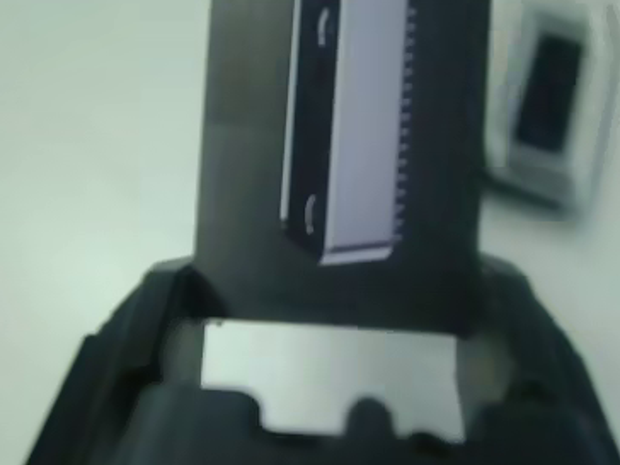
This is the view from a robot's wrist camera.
When you look at this photo, can you tell me which of the two, the lid at x=360, y=80 or the box at x=557, y=109, is positioned farther away from the camera that took it? Answer in JSON.
Answer:
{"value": "box"}
Check: the surface at x=535, y=426 nearer than 30 mm to camera? Answer in JSON.
Answer:
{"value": false}
At what distance from the camera does the surface at x=431, y=396 appear (mm)? Answer in JSON.
Answer:
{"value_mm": 175}
Range to the surface at x=237, y=350 (mm)? Answer in JSON.
Answer:
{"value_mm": 181}
Calculate the distance from the lid at x=360, y=80 to the box at x=557, y=109. [mm] Answer in JSON.
Answer:
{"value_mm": 148}
From this vantage point, how far off is the surface at x=435, y=41 (mm)? Answer in JSON.
Answer:
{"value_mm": 100}
The surface at x=239, y=242 is how far from the camera (mm)? Answer in JSON.
Answer:
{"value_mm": 101}
